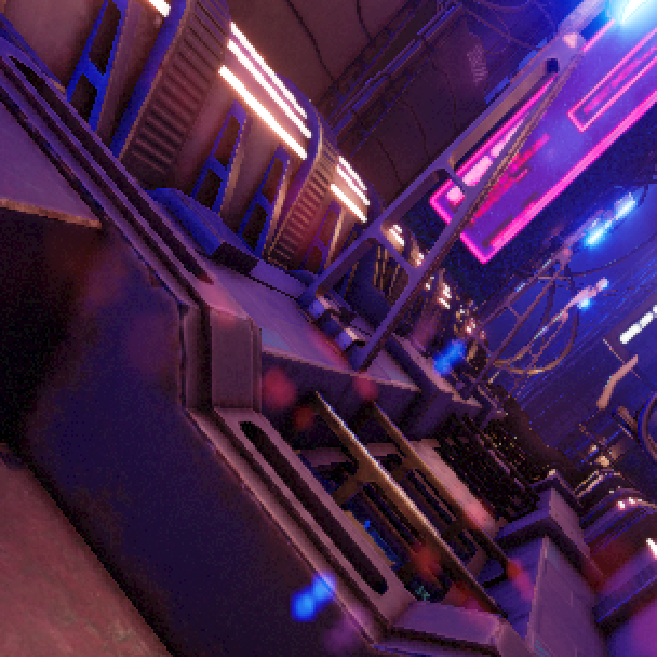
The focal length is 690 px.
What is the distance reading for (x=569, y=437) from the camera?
41.9 m

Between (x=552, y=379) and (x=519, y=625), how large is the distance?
1611 inches

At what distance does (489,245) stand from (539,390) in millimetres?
21955

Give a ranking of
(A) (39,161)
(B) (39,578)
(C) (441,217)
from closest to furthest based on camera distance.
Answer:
(B) (39,578)
(A) (39,161)
(C) (441,217)

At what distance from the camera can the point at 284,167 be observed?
5.11 metres

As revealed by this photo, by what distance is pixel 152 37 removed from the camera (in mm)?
3786

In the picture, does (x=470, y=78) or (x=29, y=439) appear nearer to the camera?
(x=29, y=439)

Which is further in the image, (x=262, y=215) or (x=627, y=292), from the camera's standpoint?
(x=627, y=292)

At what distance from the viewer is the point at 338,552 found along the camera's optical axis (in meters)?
1.52

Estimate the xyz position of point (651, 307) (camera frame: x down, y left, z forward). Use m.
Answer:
(-0.52, -9.56, 20.06)

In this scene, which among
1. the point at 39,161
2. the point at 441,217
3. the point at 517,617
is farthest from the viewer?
the point at 441,217

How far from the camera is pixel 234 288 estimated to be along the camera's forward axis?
3519 mm

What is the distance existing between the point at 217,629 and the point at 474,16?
18.8 metres

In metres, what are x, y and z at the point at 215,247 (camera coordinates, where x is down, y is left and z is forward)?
(-0.35, 0.53, 3.56)

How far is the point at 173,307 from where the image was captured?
1.58 meters

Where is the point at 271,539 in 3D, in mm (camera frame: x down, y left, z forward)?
(457, 121, 1442)

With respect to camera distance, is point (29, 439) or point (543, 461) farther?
point (543, 461)

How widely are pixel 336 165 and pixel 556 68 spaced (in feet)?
6.46

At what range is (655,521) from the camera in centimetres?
571

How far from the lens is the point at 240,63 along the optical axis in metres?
4.50

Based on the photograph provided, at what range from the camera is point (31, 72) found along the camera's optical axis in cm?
210

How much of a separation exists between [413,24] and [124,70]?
86.1 m

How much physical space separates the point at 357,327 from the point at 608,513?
16.7 ft
